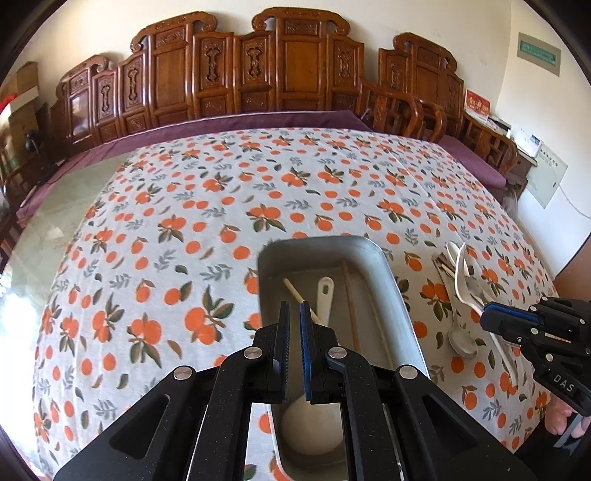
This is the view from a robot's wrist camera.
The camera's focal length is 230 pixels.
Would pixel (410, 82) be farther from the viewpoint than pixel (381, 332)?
Yes

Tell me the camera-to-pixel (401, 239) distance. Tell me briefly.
Around 301mm.

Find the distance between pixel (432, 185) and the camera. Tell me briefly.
I'd say 414mm.

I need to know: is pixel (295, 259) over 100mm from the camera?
Yes

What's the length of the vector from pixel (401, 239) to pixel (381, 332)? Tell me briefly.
~149mm

